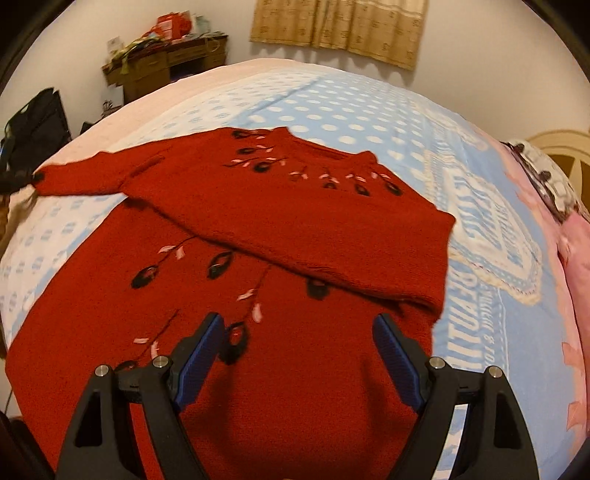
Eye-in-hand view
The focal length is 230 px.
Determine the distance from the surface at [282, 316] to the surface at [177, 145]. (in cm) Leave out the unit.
30.4
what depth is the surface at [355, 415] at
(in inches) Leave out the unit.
4.3
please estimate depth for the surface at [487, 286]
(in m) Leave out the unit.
0.203
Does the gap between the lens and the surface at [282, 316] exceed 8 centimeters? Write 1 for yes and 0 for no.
1
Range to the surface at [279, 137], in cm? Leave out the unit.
31.9
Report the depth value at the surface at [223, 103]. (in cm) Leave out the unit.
42.6
